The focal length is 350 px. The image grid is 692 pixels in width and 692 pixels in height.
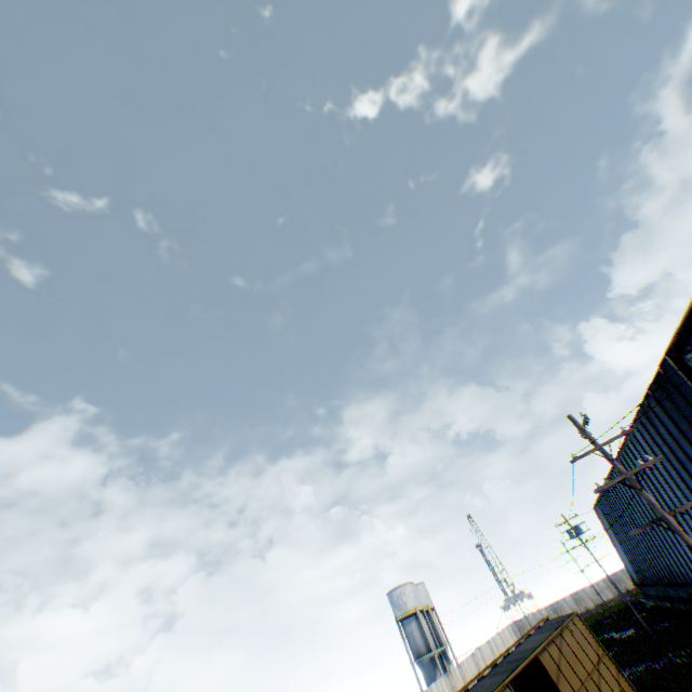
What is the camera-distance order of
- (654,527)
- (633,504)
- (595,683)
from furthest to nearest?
1. (633,504)
2. (654,527)
3. (595,683)

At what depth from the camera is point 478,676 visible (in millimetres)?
13242

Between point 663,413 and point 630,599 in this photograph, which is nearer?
point 663,413

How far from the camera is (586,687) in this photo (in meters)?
13.9

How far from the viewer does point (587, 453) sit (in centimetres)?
1238

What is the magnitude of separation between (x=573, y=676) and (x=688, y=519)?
16.3 metres

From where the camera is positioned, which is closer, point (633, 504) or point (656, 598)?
point (633, 504)

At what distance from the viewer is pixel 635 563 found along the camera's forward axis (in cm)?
4159

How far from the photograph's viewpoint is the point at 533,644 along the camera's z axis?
47.8 ft

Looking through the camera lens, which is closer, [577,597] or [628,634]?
[628,634]

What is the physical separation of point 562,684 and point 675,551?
75.3 feet

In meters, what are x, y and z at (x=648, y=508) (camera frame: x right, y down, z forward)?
(25.73, 13.85, 29.45)

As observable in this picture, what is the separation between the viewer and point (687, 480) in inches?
824

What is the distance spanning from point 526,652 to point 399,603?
39.5 m

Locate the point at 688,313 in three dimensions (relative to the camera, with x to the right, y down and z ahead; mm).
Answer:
(18282, -1762, 18484)

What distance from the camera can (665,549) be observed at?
95.9ft

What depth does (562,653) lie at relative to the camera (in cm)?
1461

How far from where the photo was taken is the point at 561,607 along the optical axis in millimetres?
61094

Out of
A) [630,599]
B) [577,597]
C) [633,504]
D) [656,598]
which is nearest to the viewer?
[633,504]

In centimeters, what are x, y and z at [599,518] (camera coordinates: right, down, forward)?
(3719, 2530, 5075)

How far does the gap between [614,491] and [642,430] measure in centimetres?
1808

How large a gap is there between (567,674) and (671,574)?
26.4 metres

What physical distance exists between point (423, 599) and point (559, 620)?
1646 inches
